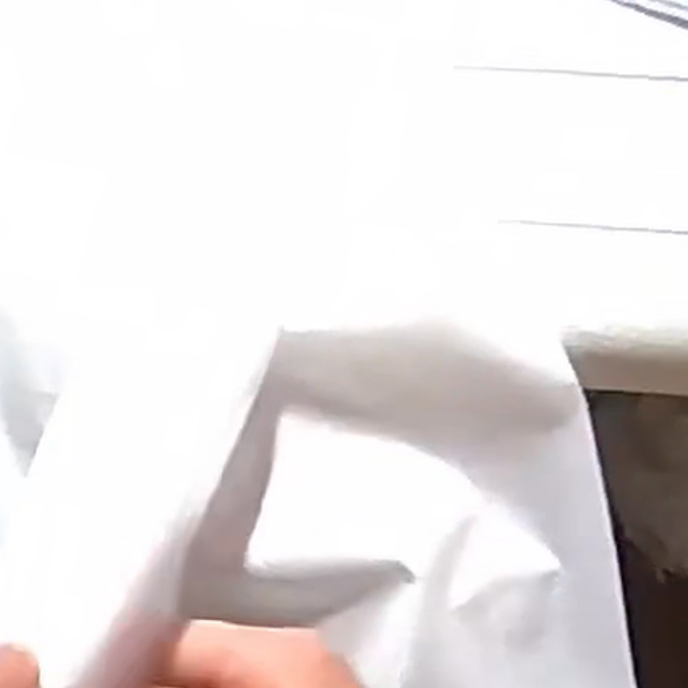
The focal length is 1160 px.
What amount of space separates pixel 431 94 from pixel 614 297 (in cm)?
9.6

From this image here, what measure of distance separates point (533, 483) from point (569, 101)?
0.133m

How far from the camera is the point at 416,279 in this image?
0.374 m

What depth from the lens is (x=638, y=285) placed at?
37.5 centimetres

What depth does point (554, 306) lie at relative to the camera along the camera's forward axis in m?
0.376

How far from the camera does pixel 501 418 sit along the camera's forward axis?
38.3 centimetres

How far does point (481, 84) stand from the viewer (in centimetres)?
40.7

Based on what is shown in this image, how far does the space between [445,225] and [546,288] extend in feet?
0.127

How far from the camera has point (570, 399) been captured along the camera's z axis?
373 mm

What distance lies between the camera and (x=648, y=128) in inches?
15.70

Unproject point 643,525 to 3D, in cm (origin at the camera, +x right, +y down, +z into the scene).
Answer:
(14.2, 8.6, 54.6)

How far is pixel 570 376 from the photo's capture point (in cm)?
37.1

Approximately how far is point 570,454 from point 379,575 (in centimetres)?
7.4

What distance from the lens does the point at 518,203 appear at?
385 millimetres

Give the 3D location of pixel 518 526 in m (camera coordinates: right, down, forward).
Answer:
(0.060, 0.062, 0.394)

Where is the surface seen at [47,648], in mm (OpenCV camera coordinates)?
(-67, 69, 264)
